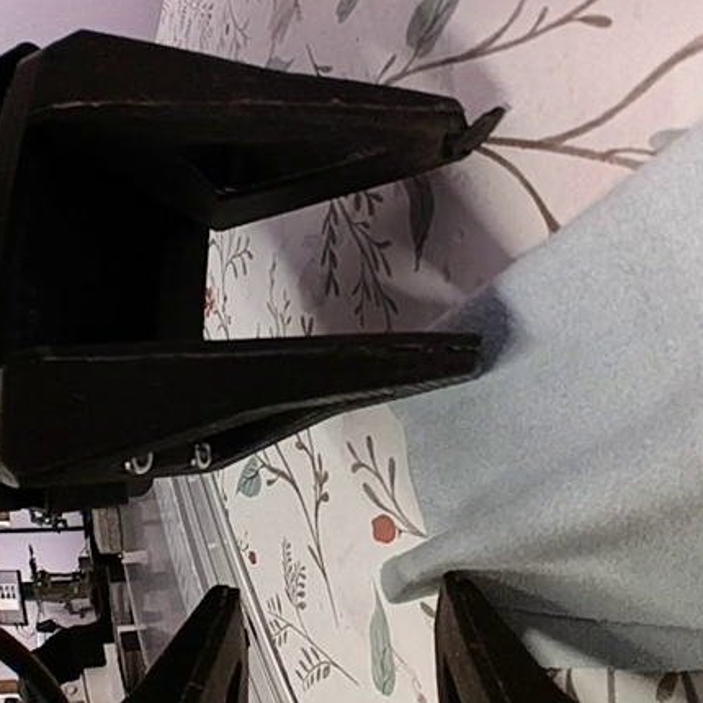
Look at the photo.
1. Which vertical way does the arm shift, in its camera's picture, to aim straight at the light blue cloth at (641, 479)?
up
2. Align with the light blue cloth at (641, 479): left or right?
right
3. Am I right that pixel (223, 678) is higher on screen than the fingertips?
no
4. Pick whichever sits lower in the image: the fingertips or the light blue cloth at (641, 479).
the fingertips
